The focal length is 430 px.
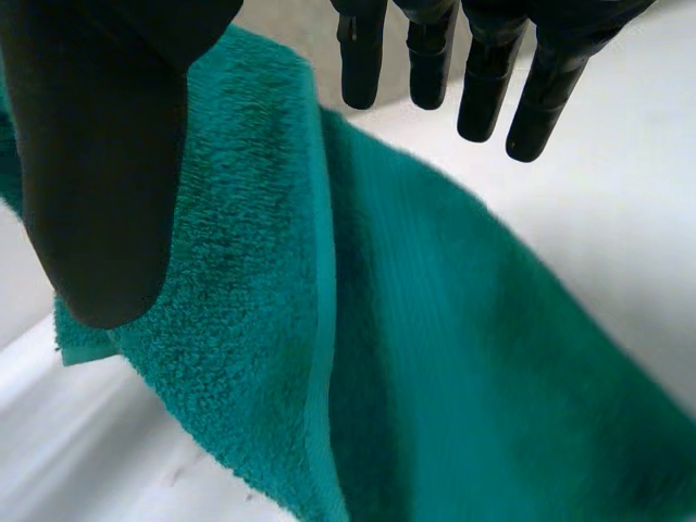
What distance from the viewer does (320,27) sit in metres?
0.743

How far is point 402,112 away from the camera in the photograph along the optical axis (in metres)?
0.693

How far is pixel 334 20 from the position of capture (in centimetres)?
72.5

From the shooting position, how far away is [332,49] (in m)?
0.759

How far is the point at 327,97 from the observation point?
81.8cm
